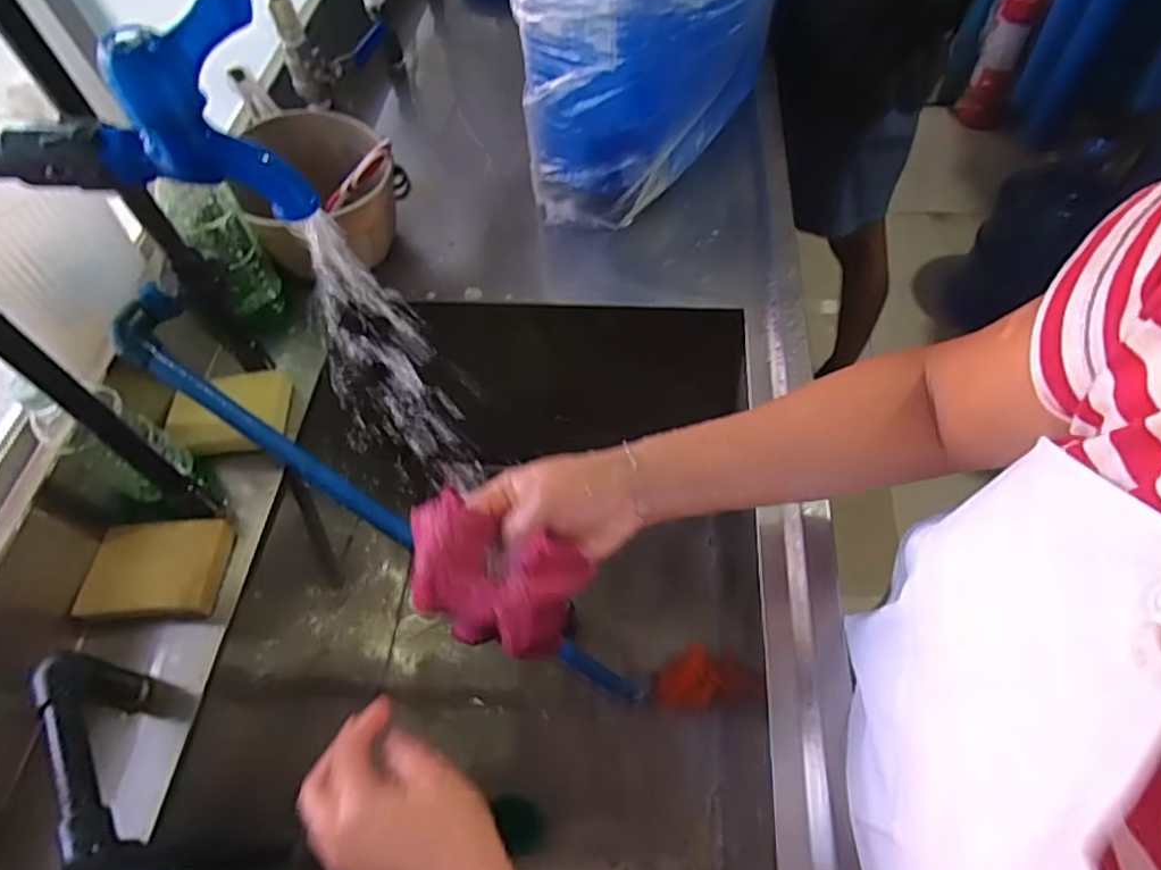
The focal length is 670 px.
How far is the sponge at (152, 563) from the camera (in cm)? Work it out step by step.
Edges: (72, 618), (231, 526)
Physical size ≈ 14.9 cm
Size in pixels = √((231 − 72)² + (618 − 526)²) = 184 px
Depth = focal length × physical size / size in pixels = 670 × 14.9 / 184 = 54.3 cm
